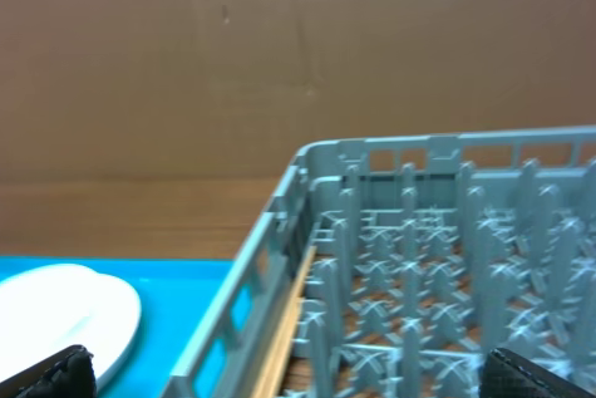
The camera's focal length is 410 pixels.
The left-right offset of the rack at pixel (454, 284) with respect to the end effector is 14.8 cm right.
The approach depth from the fingertips to the rack at pixel (454, 284) is about 23.2 cm.
